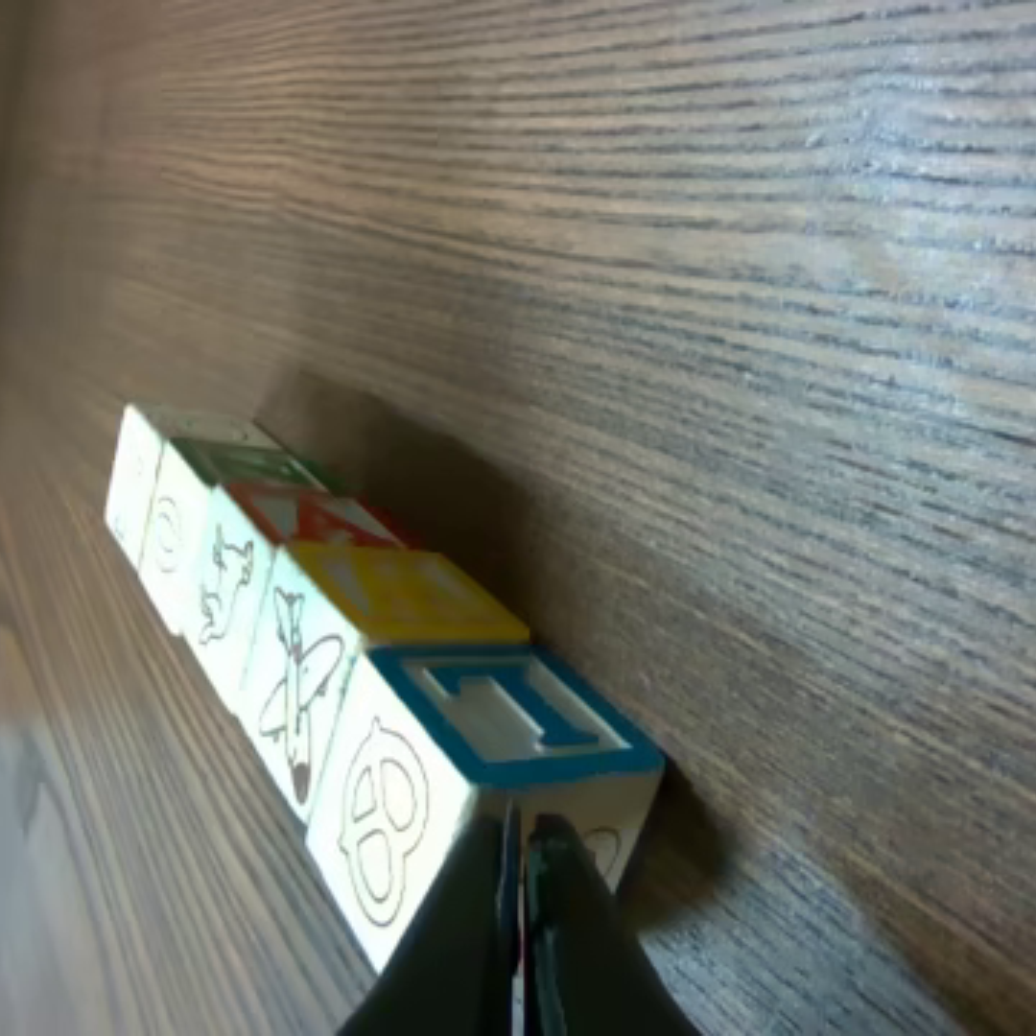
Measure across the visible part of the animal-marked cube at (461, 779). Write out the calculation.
Physical span ≈ 4.3 cm
Edge pixels: (309, 834), (626, 720)
Span in the image = √((626 − 309)² + (834 − 720)²) = 337 px
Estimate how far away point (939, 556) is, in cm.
9.1
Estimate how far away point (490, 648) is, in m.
0.128
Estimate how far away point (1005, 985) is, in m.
0.083
